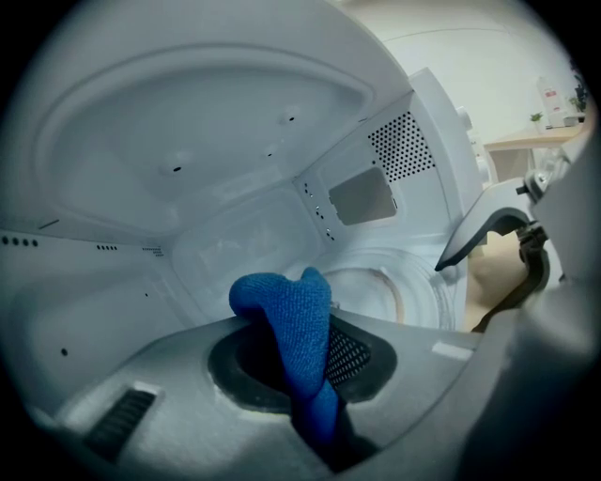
how far between point (248, 207) and the blue cloth at (291, 323) Answer: approximately 23.6 centimeters
I'd like to know the distance between point (254, 209) and point (200, 198). Answer: approximately 10.7 centimeters
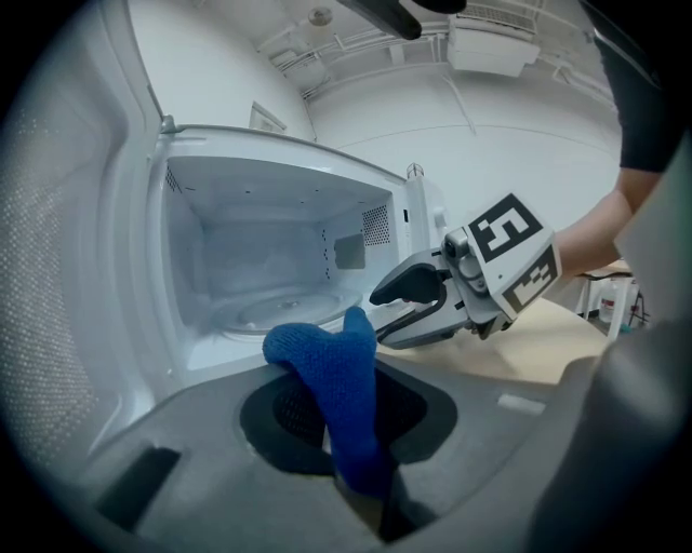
how far between the blue cloth at (330, 373) and point (390, 344) Answer: approximately 10.9 centimeters
I'd like to know the distance between point (251, 216) and point (350, 226). Answer: approximately 21.6 centimeters
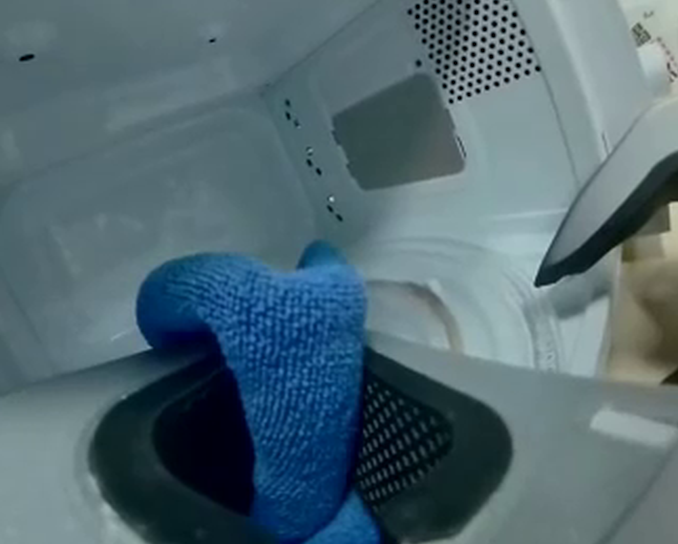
how far between point (32, 341) and point (240, 24) Answer: approximately 27.1 centimeters
I'd like to know the distance between point (406, 64) and point (387, 322). Answer: approximately 15.9 centimeters
